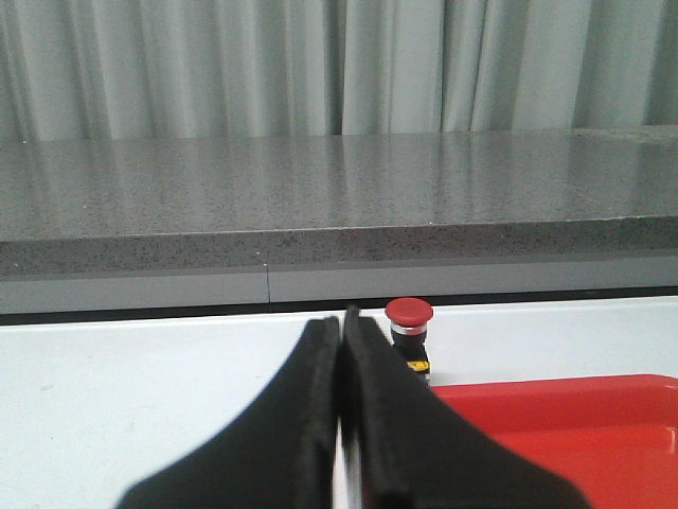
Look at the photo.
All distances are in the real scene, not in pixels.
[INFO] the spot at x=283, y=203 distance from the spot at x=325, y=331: 53.3 cm
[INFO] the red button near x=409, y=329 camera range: 41.0 cm
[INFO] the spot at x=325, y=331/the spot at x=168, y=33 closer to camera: the spot at x=325, y=331
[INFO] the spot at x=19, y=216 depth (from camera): 60.7 cm
